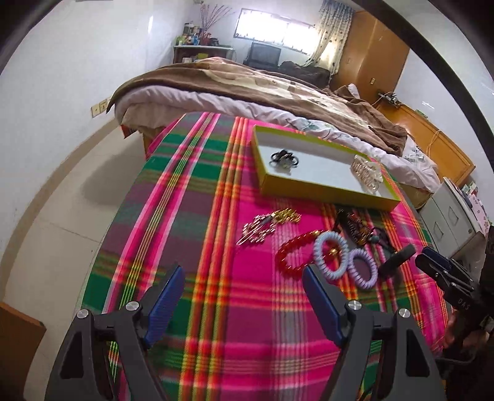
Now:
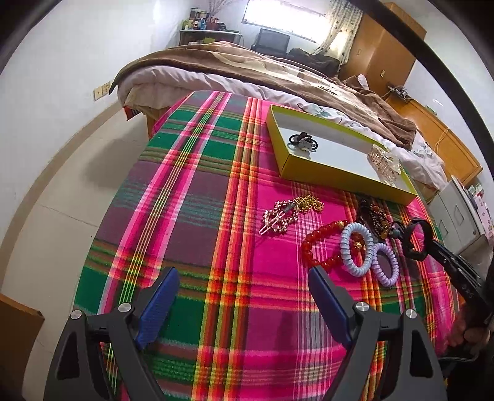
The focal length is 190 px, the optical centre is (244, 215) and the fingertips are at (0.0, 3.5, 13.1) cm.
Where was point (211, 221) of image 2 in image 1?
[197, 235]
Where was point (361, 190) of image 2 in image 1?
[341, 200]
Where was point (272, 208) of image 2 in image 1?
[251, 222]
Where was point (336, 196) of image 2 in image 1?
[315, 207]
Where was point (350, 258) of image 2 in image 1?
[323, 263]
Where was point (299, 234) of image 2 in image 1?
[276, 244]
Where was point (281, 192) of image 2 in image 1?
[261, 207]
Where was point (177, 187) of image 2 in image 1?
[169, 206]
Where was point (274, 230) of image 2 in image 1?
[251, 241]
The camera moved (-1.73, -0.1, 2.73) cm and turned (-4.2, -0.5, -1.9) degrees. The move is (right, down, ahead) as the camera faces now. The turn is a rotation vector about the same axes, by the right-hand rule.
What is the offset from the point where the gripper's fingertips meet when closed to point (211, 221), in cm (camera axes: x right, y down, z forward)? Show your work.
Match in image 1: (197, 235)
Lens distortion: too large to triangulate
Depth by eye: about 16.0 cm
Right of the camera = (x - centre x) * depth / focal length = (211 - 244) * 16.0 / 190 = -2.8 cm
Down from the camera = (y - centre y) * depth / focal length = (221 - 215) * 16.0 / 190 = 0.5 cm
From the fingertips = (right, down, depth) - fingertips = (-2.8, 0.5, 16.0) - (0.0, 3.5, 13.1) = (-2.8, -3.0, 2.9) cm
Between the fingers? no
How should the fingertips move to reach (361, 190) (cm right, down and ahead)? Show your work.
Match in image 1: (341, 200)
Lens distortion: too large to triangulate
Depth by eye: about 22.9 cm
Right of the camera: about 16.4 cm
Down from the camera: about -3.5 cm
From the fingertips = (right, down, depth) - fingertips = (16.4, -3.5, 22.9) - (0.0, 3.5, 13.1) = (16.4, -7.0, 9.8) cm
Between the fingers? no
